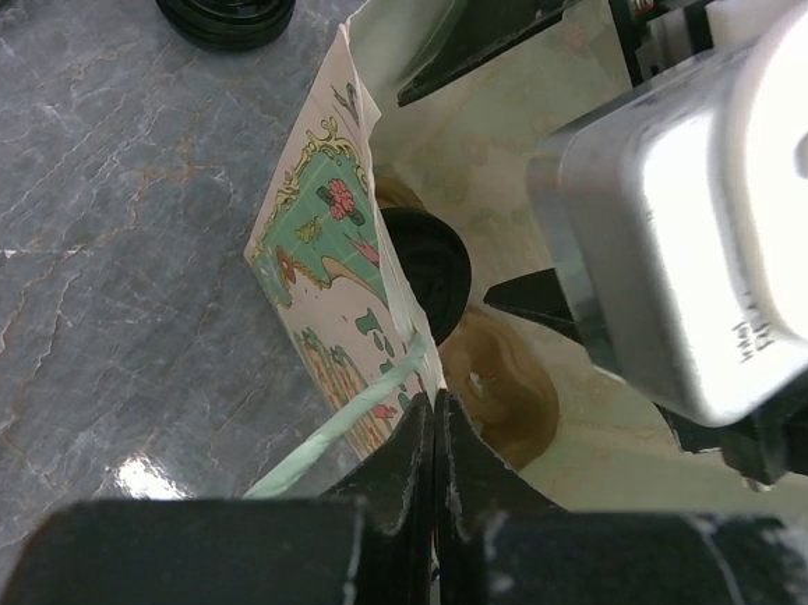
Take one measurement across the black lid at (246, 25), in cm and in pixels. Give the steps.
Actual size: about 7.0 cm
Endpoints: (173, 25), (286, 25)
Size in pixels = 286 - 173 = 113 px
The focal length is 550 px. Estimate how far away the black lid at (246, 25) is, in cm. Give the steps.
Depth = focal length * actual size / size in pixels = 550 * 7.0 / 113 = 34.1 cm
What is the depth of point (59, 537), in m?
0.033
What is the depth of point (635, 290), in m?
0.067
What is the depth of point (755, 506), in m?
0.199
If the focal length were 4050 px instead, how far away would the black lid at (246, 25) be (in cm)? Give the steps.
Depth = focal length * actual size / size in pixels = 4050 * 7.0 / 113 = 250.9 cm
